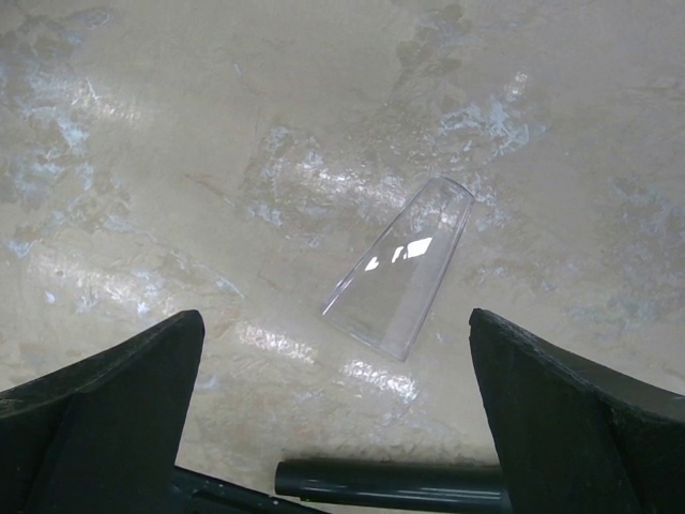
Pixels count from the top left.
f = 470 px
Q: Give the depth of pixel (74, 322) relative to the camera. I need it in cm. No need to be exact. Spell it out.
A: Thirty-seven centimetres
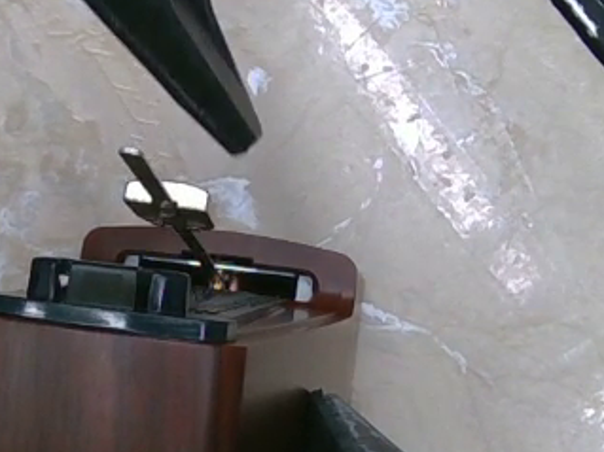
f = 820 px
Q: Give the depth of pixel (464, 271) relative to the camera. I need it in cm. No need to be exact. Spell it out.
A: Thirty centimetres
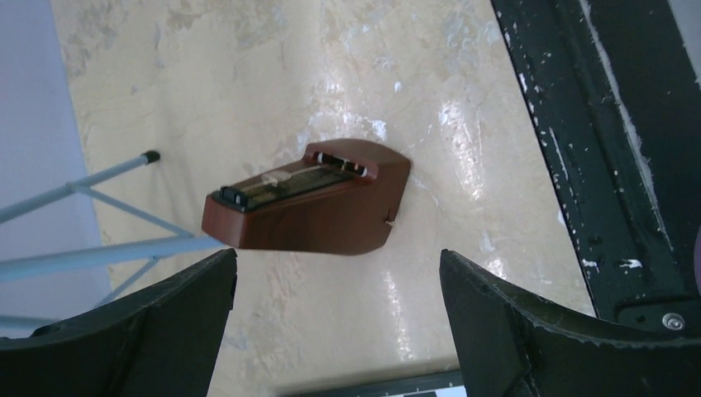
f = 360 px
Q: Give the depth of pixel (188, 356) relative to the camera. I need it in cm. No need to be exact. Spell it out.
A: Ten centimetres
